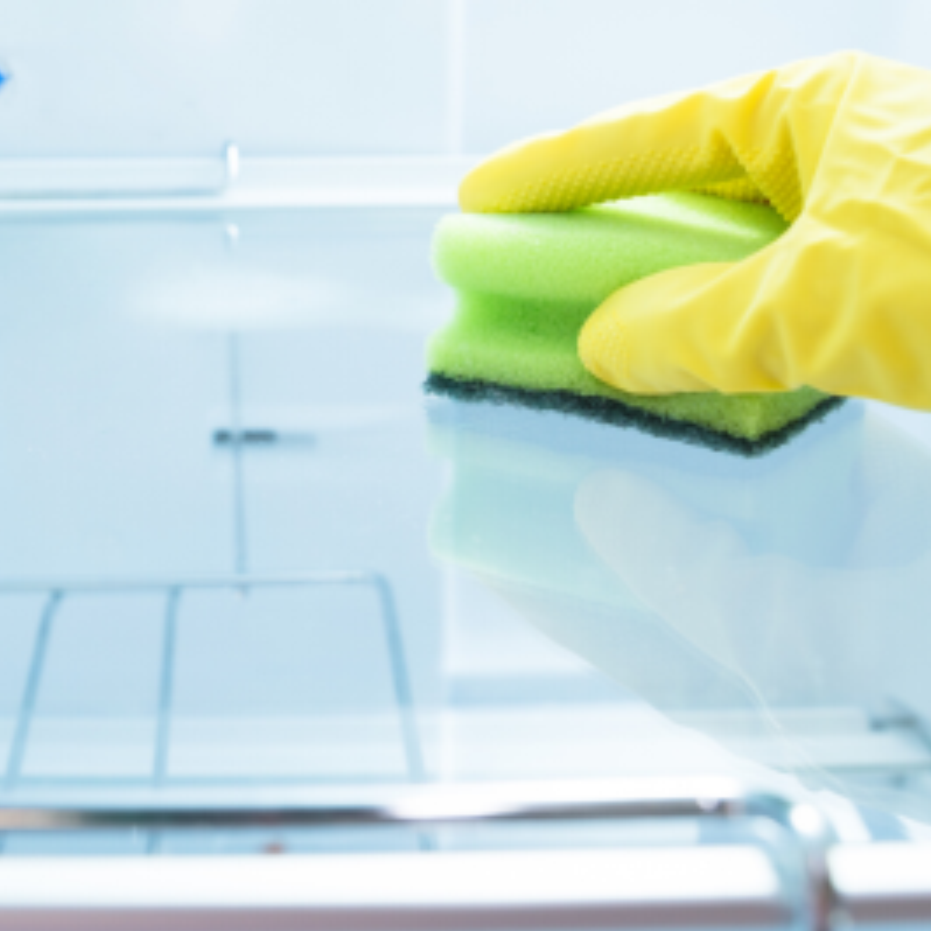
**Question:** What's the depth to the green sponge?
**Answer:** 381mm

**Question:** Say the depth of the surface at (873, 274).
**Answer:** 311mm

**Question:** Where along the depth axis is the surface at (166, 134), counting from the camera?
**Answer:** 553mm

